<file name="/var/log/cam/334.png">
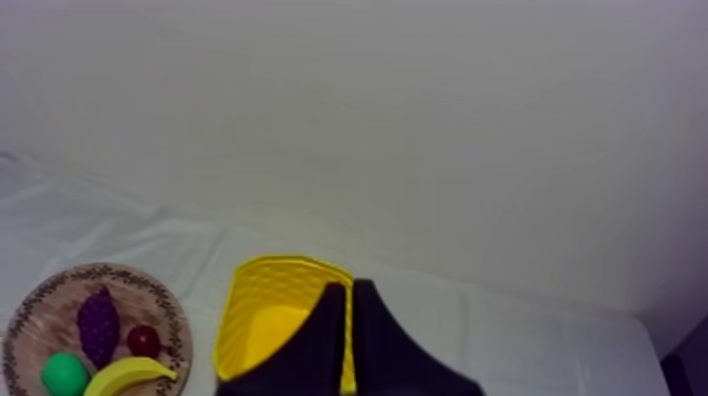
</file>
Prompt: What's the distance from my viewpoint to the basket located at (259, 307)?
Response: 58.1 centimeters

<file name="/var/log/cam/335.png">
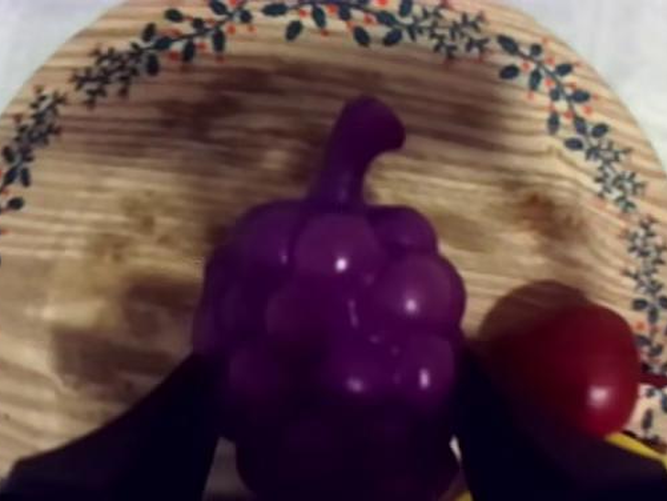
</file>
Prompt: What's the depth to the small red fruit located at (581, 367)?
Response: 13.0 centimeters

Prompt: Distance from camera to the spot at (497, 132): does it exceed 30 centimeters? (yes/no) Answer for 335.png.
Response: no

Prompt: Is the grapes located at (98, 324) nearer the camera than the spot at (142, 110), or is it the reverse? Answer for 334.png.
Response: the grapes located at (98, 324)

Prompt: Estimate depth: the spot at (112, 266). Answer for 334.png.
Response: 57.3 centimeters

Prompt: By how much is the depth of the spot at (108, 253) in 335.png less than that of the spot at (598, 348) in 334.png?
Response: 49.4 centimeters

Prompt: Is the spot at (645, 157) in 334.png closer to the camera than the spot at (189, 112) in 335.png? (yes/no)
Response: no

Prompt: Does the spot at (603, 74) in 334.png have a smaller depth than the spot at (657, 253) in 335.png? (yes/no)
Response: no

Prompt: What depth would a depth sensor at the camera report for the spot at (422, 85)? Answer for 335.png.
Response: 16.2 centimeters

